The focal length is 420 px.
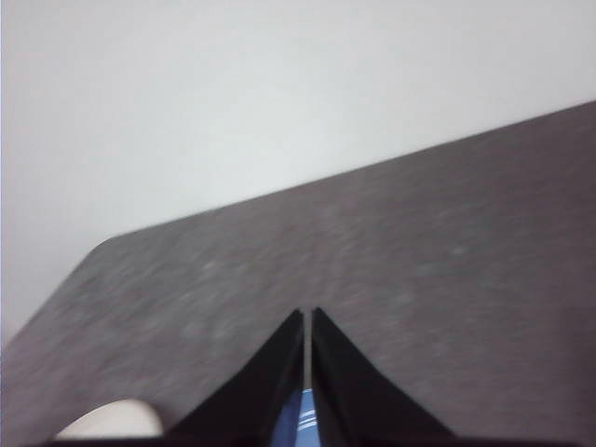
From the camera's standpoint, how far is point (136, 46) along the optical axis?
732 mm

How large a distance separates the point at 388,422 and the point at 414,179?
0.629 meters

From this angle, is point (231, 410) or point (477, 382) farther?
point (477, 382)

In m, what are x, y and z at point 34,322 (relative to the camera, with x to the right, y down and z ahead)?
(-0.525, 0.195, 0.817)

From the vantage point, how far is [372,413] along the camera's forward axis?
0.234 feet

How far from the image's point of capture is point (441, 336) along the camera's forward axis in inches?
16.41

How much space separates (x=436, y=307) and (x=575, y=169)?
26.6 cm

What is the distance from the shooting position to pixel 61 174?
3.032 ft

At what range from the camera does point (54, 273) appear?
44.32 inches

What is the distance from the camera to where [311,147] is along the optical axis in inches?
30.86

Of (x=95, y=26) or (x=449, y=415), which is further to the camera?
(x=95, y=26)

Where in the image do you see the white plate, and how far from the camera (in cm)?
(112,418), 49.4 cm

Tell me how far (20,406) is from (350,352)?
0.720 meters

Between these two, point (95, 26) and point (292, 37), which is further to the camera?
point (95, 26)

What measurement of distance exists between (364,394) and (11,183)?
1.121 metres

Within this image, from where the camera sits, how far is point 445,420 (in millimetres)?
352

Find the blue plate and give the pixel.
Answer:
(295,420)

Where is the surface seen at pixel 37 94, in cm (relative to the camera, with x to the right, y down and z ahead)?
(-52.0, -24.8, 81.7)

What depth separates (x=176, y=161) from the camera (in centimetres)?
85.8

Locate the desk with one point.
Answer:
[419,260]
